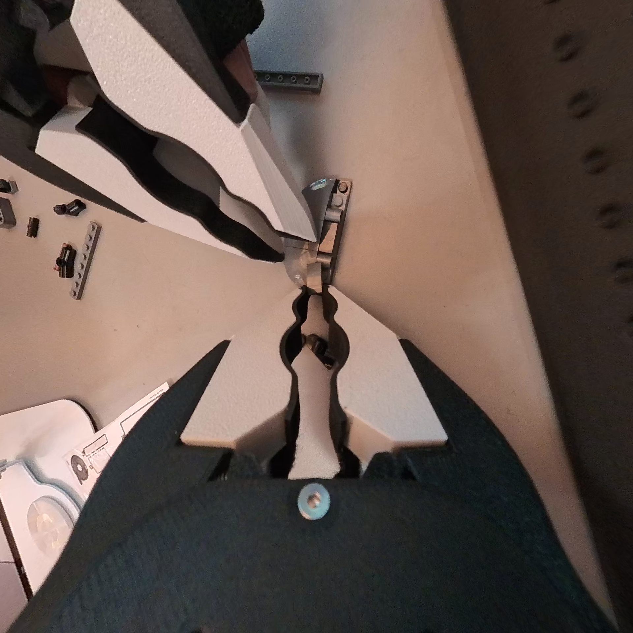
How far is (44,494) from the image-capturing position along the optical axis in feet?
0.82

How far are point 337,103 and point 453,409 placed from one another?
0.16 metres

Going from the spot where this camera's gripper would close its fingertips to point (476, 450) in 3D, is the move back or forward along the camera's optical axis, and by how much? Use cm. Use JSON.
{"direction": "back", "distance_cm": 9.1}

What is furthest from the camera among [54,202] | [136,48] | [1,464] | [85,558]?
[1,464]

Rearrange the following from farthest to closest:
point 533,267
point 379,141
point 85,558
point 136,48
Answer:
point 379,141 > point 533,267 > point 136,48 > point 85,558

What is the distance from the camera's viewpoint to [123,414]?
213 millimetres

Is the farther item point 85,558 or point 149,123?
point 149,123

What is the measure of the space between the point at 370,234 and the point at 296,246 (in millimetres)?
42

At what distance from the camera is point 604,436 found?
0.11m

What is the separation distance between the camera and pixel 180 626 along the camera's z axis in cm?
3.6

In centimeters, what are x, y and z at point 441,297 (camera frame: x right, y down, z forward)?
(6.7, -1.0, 14.1)

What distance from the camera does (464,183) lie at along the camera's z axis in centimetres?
13.2

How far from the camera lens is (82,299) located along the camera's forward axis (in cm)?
21.6

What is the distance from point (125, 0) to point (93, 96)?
0.181 ft

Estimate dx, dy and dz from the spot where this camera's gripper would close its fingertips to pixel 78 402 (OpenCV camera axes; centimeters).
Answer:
(-20.7, 9.1, 8.0)

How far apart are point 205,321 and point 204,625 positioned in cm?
16.5

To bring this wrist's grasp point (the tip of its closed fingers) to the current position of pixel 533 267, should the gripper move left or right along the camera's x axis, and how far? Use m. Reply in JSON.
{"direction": "right", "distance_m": 0.098}

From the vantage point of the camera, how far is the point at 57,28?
0.250ft

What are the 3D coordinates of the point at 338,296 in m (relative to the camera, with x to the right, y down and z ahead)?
(0.010, -0.009, 0.119)

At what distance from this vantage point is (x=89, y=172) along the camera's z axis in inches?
4.03

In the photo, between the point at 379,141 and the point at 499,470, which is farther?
the point at 379,141

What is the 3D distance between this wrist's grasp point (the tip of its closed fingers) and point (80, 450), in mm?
257

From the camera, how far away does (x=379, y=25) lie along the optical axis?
134mm

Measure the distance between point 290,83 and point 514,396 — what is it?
205 millimetres

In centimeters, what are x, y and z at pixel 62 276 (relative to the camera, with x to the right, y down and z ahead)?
(-20.0, -3.2, 20.9)

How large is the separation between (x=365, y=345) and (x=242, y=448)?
0.165 ft

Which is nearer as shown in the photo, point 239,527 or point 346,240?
point 239,527
